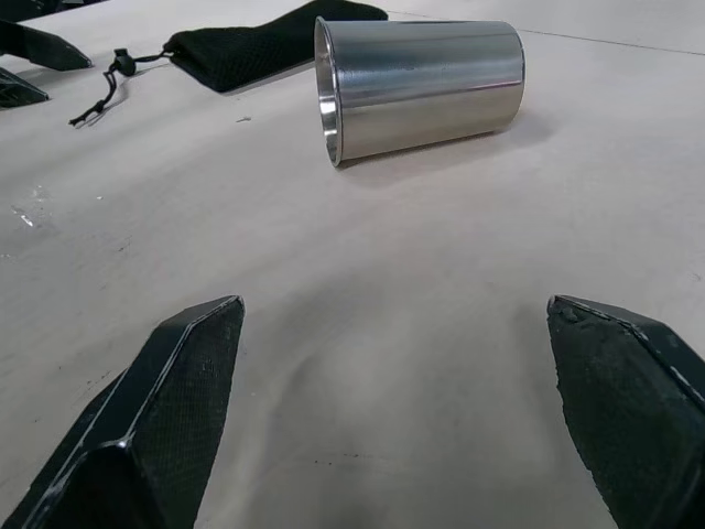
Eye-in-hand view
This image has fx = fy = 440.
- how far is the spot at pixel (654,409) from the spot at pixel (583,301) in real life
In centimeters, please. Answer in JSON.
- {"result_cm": 3}
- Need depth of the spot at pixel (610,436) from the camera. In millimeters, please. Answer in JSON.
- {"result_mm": 72}
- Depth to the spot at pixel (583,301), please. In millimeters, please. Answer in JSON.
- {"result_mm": 91}
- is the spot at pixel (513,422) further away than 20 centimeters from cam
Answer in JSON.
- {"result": false}
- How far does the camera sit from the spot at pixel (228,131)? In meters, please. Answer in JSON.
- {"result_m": 0.24}
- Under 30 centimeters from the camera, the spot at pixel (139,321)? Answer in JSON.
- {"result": true}
